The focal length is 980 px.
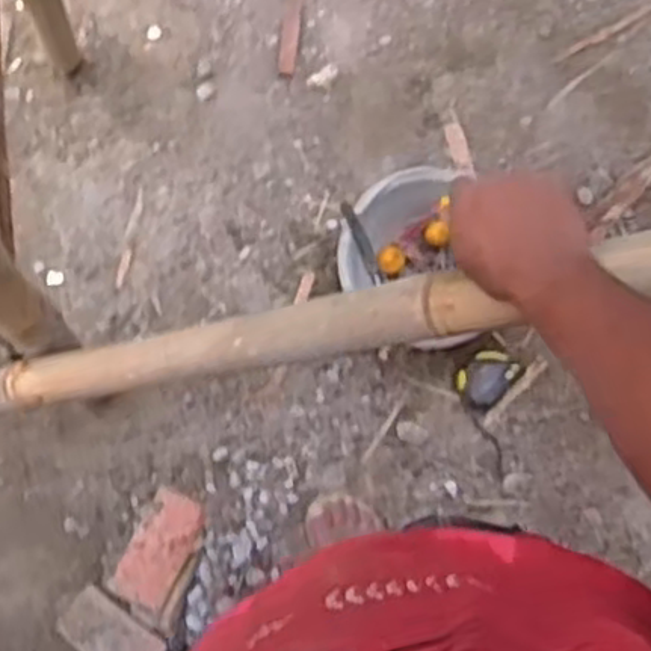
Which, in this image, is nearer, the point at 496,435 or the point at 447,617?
the point at 447,617

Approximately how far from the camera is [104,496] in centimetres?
149.3

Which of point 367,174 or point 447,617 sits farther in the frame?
point 367,174

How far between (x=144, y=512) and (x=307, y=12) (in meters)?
0.84

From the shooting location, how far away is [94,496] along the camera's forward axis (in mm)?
1490

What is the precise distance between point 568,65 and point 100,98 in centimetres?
77.8

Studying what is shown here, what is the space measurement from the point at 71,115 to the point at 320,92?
404 millimetres

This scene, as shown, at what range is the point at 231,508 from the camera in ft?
4.93

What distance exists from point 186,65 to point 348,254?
45.1 cm

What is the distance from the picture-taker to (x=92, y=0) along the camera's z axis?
1.61m

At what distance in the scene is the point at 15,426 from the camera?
1.48 meters

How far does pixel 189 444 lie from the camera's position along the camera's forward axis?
5.000 feet

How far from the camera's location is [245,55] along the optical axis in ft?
5.22

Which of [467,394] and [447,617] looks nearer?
[447,617]

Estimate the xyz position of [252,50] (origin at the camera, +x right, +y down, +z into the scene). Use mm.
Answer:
(-120, -457, 1593)

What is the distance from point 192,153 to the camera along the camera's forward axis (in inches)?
61.60

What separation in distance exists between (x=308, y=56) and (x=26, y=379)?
80.5 cm

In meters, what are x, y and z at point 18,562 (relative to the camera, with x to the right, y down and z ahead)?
(-0.439, 0.335, 1.447)

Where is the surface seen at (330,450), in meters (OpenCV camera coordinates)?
(0.007, 0.187, 1.520)

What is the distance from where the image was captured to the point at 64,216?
5.054ft

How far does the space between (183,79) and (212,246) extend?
286mm
